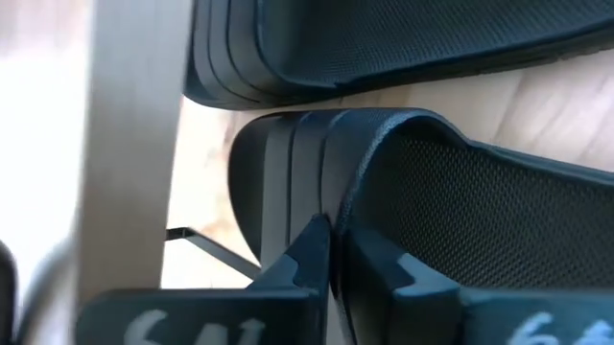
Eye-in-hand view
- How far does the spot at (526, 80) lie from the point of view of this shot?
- about 128 millimetres
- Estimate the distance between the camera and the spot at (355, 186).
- about 95 millimetres
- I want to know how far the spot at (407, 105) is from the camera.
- about 158 millimetres
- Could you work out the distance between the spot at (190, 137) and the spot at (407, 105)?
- about 194 millimetres
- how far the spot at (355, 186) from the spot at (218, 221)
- about 187 millimetres
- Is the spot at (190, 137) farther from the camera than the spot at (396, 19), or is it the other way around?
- the spot at (190, 137)
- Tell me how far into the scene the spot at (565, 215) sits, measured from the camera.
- about 113 millimetres
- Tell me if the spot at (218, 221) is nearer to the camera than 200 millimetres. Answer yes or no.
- no
